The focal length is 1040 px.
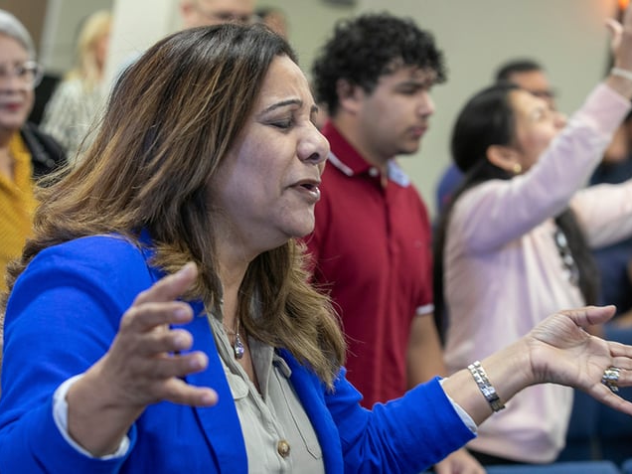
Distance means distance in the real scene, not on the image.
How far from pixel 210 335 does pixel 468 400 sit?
1.47 ft

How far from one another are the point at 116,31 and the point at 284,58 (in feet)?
9.25

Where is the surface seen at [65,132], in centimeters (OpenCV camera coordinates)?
(-84, -35, 349)

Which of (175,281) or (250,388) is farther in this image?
(250,388)

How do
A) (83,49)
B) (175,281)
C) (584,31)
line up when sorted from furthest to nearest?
(584,31) > (83,49) > (175,281)

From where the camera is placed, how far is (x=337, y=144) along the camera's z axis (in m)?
2.50

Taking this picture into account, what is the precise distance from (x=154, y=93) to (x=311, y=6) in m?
3.61

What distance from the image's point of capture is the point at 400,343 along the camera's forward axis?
8.05ft

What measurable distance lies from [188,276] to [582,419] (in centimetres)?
291

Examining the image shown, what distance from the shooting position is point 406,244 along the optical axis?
8.17 feet

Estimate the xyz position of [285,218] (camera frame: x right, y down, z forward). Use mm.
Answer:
(-42, -26, 1448)

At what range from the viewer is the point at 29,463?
1092 mm

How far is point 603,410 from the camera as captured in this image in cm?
398

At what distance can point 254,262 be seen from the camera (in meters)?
1.63

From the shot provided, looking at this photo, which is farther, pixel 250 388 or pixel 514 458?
pixel 514 458

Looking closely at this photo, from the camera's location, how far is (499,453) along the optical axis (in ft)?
8.73

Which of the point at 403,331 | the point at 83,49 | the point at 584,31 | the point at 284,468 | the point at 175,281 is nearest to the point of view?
the point at 175,281

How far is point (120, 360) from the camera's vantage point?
102 cm

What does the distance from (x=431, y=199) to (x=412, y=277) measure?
259cm

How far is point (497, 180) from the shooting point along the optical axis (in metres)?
2.77

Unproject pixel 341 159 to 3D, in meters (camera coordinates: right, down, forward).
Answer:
(0.06, -0.18, 2.47)

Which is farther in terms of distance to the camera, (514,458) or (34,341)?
(514,458)

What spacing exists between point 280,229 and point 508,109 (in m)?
1.57
